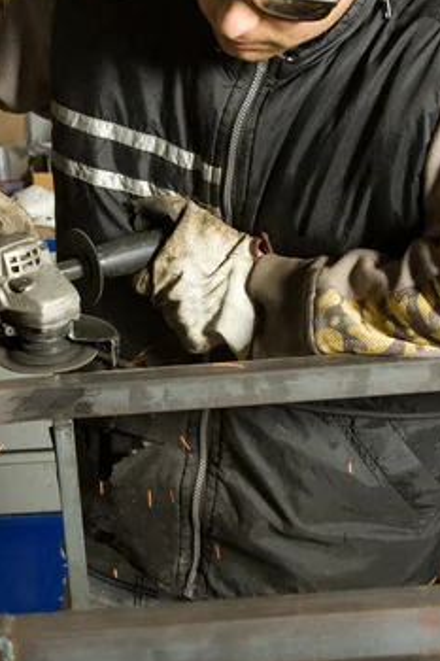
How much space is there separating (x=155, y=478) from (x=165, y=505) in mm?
34

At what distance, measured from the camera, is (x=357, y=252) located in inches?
43.6

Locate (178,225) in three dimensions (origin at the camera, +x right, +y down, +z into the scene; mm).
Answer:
(-43, -109, 1134)

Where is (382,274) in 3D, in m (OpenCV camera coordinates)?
(0.16, -0.05, 1.07)

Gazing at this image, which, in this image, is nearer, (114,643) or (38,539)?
(114,643)

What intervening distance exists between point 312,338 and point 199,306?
0.42ft

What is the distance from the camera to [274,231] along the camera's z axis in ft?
3.89

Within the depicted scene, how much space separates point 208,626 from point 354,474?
572mm

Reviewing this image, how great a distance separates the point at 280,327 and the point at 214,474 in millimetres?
237

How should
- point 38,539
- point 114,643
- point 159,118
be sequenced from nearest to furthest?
point 114,643
point 159,118
point 38,539

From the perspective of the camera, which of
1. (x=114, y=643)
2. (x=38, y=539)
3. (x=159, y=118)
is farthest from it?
(x=38, y=539)

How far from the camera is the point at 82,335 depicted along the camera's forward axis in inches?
41.6

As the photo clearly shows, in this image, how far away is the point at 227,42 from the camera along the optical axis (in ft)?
3.49

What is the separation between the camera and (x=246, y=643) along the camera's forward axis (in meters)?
0.68

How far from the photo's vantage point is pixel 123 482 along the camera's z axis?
1.31 m

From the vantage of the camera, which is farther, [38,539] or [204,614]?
[38,539]

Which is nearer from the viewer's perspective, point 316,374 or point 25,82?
point 316,374

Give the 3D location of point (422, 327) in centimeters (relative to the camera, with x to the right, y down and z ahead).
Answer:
(19, 0, 104)

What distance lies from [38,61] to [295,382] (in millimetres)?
580

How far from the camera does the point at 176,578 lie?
4.37ft

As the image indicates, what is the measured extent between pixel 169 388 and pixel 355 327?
192 mm

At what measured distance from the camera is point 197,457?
1.26m

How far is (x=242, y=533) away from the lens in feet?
4.16
